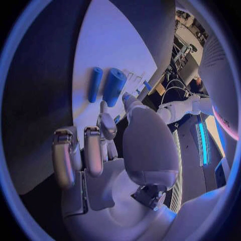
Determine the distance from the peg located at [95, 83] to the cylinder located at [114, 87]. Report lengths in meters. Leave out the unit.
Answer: 0.034
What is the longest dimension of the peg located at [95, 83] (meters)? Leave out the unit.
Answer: 0.047
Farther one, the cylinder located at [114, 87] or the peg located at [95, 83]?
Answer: cylinder
